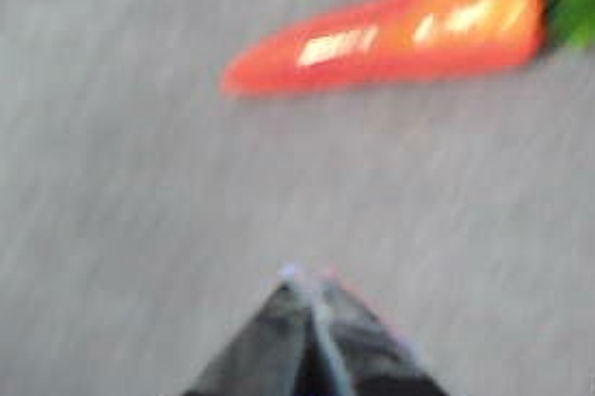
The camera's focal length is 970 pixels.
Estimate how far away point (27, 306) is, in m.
0.406
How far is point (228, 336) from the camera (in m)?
0.375
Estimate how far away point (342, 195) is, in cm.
39.2
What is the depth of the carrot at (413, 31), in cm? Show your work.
True size ≈ 13.5 cm
Endpoints: (229, 69), (545, 5)
Size in pixels = √((545 − 229)² + (69 − 5)²) = 322 px
Depth = focal length × true size ÷ size in pixels = 970 × 13.5 ÷ 322 = 40.7 cm
